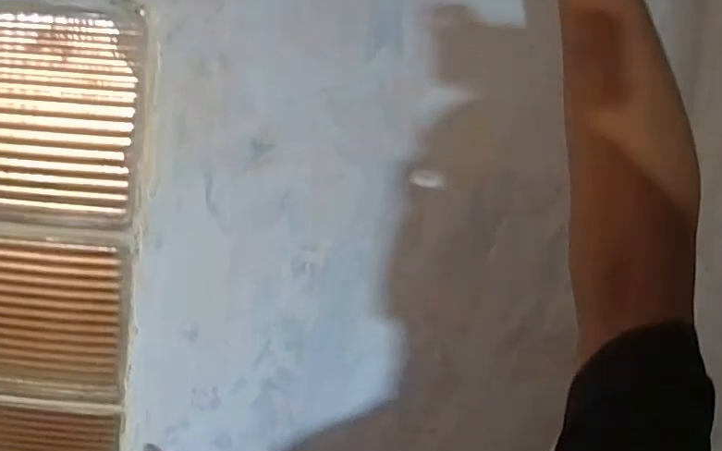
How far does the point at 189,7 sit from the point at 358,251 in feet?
0.824

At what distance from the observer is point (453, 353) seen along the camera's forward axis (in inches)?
23.85

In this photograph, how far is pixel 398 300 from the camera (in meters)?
0.546

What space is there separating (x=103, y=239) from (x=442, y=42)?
32.9 cm

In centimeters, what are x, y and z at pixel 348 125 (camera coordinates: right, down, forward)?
(-0.9, -8.0, 45.5)

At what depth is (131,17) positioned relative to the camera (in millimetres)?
374

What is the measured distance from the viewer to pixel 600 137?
0.933 ft

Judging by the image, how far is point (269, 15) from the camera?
0.397 m

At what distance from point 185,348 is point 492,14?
1.304ft

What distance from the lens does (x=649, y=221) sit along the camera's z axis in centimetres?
27.3

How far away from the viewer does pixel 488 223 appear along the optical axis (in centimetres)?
55.3

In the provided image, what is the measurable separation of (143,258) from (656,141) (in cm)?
37.8

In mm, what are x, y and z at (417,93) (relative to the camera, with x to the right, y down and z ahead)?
(49, -108, 467)

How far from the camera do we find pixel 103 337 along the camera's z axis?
47.4cm

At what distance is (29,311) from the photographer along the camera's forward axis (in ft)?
1.448

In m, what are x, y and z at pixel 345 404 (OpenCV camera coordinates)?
(-0.009, 0.187, 0.577)
